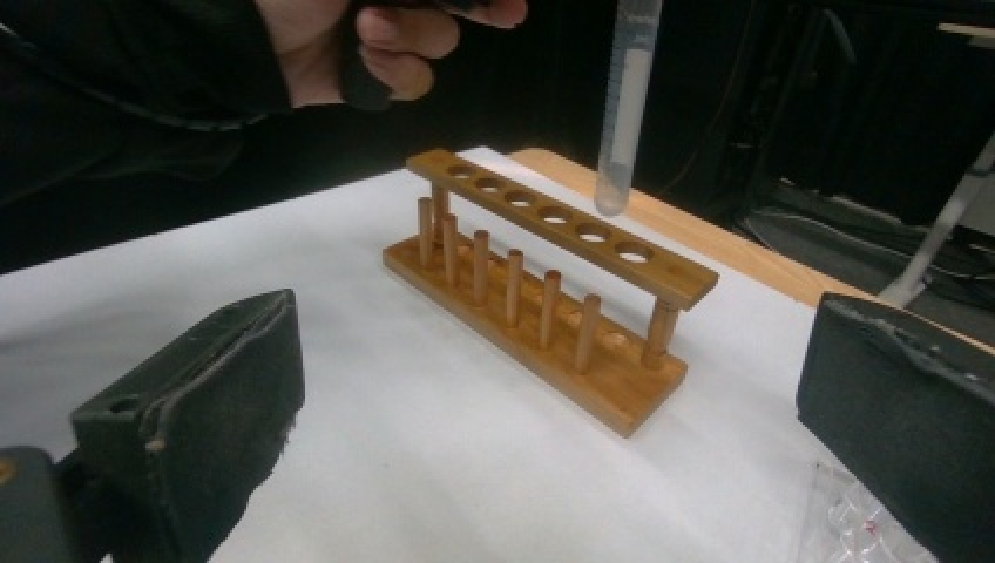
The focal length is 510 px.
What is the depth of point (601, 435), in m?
0.296
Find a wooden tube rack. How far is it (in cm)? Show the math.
Location: (608, 367)
Opposite edges: (508, 352), (573, 209)
Size in the image = sqrt((573 - 508)**2 + (352 - 209)**2) = 157 px
True size ~ 10.4 cm
Depth = focal length * true size / size in the image = 510 * 10.4 / 157 = 33.8 cm
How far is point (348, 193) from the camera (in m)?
0.533
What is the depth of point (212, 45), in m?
0.205
